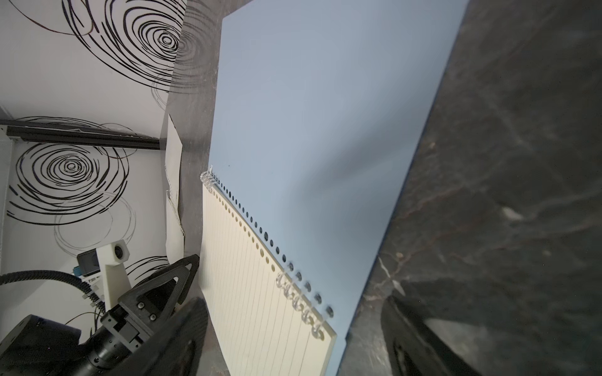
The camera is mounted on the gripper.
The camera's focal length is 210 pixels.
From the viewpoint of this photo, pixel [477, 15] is 7.0cm away.
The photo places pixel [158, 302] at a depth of 29.1cm.
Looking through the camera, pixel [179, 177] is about 49.0cm away.
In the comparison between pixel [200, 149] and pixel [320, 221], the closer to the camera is pixel [320, 221].
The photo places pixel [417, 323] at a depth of 7.5cm.
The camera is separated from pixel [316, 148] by 13.1cm.
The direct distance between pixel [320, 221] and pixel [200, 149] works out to 28.5cm.
